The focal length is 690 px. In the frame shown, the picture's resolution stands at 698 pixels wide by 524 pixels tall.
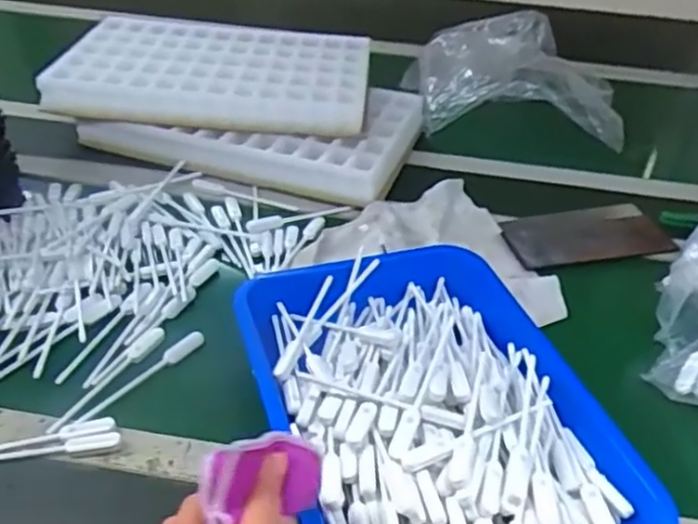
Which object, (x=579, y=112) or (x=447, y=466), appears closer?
(x=447, y=466)

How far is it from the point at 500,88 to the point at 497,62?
0.303 feet

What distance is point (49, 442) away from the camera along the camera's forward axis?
0.57m

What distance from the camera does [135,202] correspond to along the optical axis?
813 millimetres

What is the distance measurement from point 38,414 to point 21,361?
0.225ft

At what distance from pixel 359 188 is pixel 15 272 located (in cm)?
38.6

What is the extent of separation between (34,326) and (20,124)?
1.350 ft

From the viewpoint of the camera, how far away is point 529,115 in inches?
40.93

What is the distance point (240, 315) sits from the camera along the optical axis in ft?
2.08

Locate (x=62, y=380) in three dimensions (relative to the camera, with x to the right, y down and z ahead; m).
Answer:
(-0.259, 0.107, 0.623)

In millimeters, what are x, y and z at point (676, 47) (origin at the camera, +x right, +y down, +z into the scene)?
(706, -462, 1495)

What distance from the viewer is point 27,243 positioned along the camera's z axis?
29.56 inches

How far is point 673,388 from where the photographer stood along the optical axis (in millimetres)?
651

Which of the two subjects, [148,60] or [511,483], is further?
[148,60]

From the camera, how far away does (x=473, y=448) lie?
20.51 inches

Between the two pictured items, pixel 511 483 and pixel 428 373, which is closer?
pixel 511 483

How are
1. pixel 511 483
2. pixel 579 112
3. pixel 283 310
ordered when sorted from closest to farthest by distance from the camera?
1. pixel 511 483
2. pixel 283 310
3. pixel 579 112

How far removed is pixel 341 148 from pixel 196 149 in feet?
0.60

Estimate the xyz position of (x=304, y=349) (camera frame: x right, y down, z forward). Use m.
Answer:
(-0.040, 0.079, 0.621)

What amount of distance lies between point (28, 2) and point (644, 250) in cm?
116.1

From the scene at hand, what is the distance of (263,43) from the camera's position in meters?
1.01

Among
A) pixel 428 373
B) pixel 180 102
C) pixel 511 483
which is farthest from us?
pixel 180 102

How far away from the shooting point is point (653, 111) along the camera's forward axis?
1.25 meters
